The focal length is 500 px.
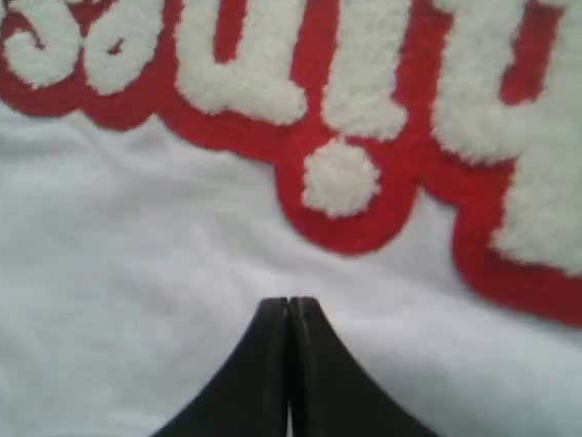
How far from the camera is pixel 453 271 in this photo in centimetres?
11.7

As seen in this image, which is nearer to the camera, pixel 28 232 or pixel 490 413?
pixel 490 413

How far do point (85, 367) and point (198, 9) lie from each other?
116 millimetres

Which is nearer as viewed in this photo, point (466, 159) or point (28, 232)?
point (466, 159)

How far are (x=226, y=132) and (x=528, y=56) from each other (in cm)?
7.6

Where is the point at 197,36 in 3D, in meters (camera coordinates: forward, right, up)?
(0.140, -0.026, 0.051)

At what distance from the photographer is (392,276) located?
4.86 inches

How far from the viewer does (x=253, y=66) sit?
13.2 cm

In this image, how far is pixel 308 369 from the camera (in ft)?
0.279

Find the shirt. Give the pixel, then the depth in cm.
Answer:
(115, 234), 15.8 cm

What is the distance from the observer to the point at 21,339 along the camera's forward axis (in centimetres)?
17.5

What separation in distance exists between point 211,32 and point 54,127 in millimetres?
69

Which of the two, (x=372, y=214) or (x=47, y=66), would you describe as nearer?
(x=372, y=214)

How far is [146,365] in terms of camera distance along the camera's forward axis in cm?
15.6

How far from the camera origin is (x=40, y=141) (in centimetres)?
16.9

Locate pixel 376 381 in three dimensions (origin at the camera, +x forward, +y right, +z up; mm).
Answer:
(123, 21, -39)

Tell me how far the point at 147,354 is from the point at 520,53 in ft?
0.425

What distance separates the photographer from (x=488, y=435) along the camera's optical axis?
114 mm
